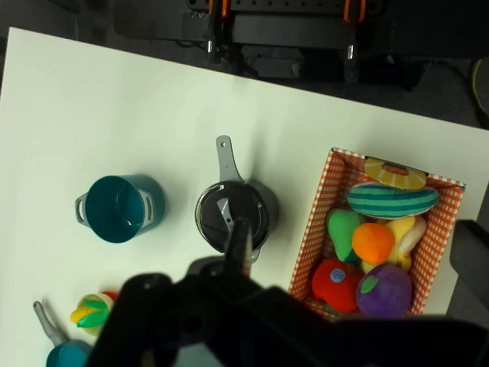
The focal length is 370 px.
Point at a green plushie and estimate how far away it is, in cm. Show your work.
Pixel: (341, 232)
Endpoints: (340, 260), (347, 210)
Size in pixels = √((347 − 340)² + (260 − 210)²) = 50 px
True size ≈ 7.6 cm
Distance = focal length × true size / size in pixels = 370 × 7.6 / 50 = 56.2 cm
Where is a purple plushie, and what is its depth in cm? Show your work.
Pixel: (386, 295)
Endpoints: (357, 289), (412, 292)
Size in pixels = √((412 − 357)² + (292 − 289)²) = 55 px
True size ≈ 7.3 cm
Distance = focal length × true size / size in pixels = 370 × 7.3 / 55 = 49.1 cm
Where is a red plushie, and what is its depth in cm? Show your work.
Pixel: (336, 293)
Endpoints: (328, 304), (348, 267)
Size in pixels = √((348 − 328)² + (304 − 267)²) = 42 px
True size ≈ 6.6 cm
Distance = focal length × true size / size in pixels = 370 × 6.6 / 42 = 58.1 cm
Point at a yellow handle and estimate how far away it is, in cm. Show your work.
Pixel: (379, 171)
Endpoints: (363, 167), (425, 184)
Size in pixels = √((425 − 363)² + (184 − 167)²) = 64 px
True size ≈ 7.7 cm
Distance = focal length × true size / size in pixels = 370 × 7.7 / 64 = 44.5 cm
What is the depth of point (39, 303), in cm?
75.9
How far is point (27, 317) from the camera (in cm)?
79.2
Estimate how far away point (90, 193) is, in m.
0.63
